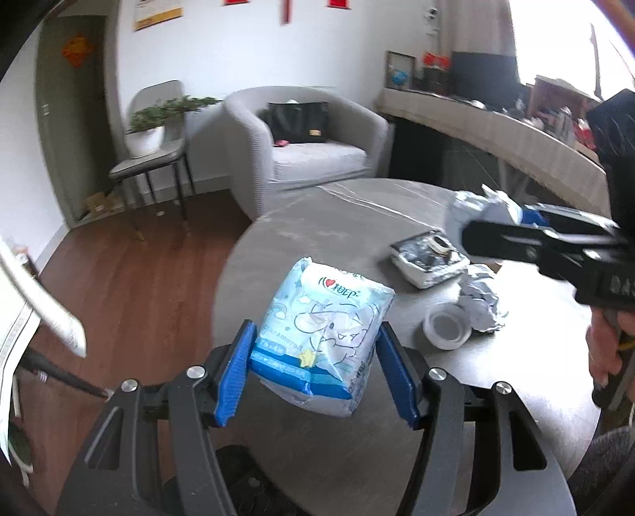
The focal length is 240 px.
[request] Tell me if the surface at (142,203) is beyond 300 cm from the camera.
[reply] No.
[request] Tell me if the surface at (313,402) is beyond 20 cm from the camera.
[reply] No.
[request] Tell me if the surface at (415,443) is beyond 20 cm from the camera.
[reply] No.
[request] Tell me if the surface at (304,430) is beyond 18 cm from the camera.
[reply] No.
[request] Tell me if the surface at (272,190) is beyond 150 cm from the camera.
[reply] No.
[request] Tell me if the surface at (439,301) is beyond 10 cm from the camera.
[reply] Yes.
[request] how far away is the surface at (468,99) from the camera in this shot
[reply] The scene depth at the surface at (468,99) is 110.4 cm.
